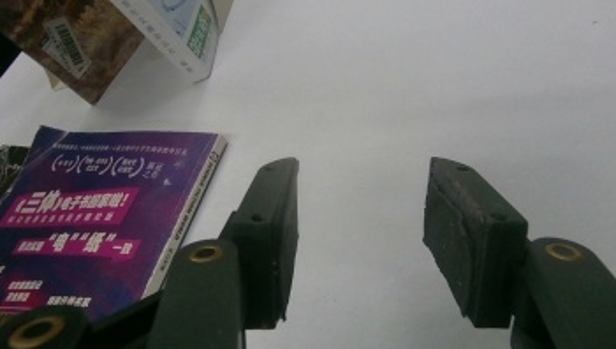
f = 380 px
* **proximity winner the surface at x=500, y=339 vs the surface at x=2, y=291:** The surface at x=500, y=339
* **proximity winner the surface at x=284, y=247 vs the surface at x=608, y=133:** The surface at x=284, y=247
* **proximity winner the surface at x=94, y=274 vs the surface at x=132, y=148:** The surface at x=94, y=274
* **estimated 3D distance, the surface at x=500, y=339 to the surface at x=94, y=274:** 19.7 cm
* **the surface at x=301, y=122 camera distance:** 21.1 cm
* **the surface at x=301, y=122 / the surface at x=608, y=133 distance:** 13.8 cm
